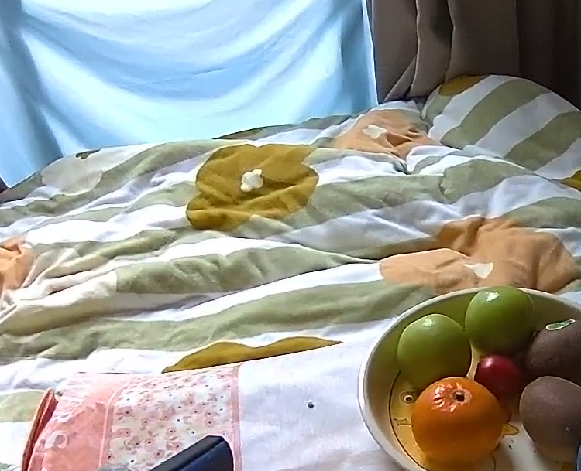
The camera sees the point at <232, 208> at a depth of 1056 mm.
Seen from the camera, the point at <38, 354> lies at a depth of 866 mm.
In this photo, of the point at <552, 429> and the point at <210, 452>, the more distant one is the point at <552, 429>.
